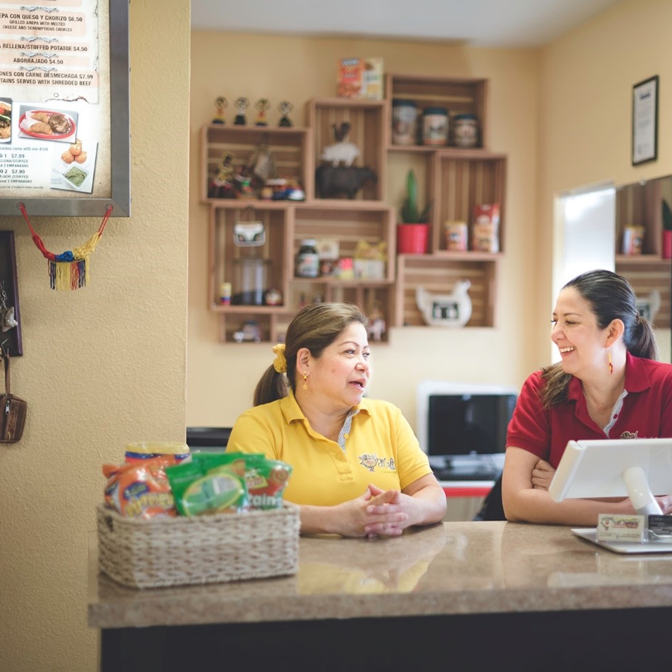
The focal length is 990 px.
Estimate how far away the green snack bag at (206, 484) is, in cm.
157.6
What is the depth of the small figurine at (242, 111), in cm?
501.2
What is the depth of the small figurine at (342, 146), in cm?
510.9
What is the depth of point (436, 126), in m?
5.21
